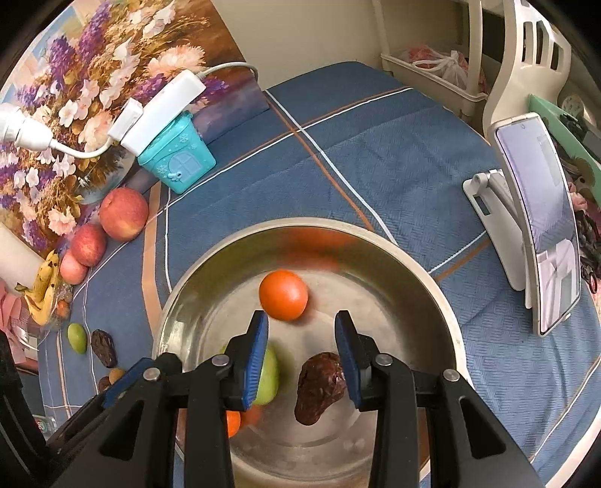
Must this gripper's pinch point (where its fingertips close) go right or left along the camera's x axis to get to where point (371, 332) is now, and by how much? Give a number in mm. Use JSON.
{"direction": "right", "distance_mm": 49}

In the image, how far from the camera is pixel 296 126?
0.257 m

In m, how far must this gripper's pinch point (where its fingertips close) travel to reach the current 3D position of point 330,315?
0.041

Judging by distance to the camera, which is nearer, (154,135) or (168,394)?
(168,394)

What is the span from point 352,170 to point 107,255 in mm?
389

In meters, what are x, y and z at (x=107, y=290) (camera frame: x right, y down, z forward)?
(-0.285, 0.049, 0.252)

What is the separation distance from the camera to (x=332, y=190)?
20.3 centimetres

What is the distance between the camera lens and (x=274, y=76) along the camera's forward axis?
0.315 m

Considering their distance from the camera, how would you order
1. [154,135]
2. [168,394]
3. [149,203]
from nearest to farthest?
[168,394]
[154,135]
[149,203]

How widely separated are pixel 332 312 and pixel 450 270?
0.097 m

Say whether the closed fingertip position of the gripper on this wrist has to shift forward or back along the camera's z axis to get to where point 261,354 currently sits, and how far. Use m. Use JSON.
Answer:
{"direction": "back", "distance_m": 0.035}

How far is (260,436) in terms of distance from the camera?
5.52 inches

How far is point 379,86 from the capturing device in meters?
0.256

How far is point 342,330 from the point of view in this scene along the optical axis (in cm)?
9.9

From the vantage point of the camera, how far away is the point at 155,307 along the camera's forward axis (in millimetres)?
207

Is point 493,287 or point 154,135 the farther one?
point 154,135

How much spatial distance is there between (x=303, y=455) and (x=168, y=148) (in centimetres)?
32.6

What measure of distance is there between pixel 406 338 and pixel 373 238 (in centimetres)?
7.2

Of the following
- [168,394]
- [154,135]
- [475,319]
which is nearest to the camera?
[168,394]

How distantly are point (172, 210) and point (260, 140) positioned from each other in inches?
5.65

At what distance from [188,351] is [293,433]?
0.113 m

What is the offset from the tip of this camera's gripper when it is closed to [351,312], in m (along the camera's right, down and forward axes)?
(0.036, 0.002, 0.030)

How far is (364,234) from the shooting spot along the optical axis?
0.146m

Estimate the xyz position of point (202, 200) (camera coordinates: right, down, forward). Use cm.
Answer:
(-11.4, -6.8, 24.7)

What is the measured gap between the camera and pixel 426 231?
0.164m

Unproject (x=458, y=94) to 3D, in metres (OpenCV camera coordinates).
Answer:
(0.235, -0.242, 0.214)

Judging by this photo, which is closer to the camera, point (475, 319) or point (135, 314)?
point (475, 319)
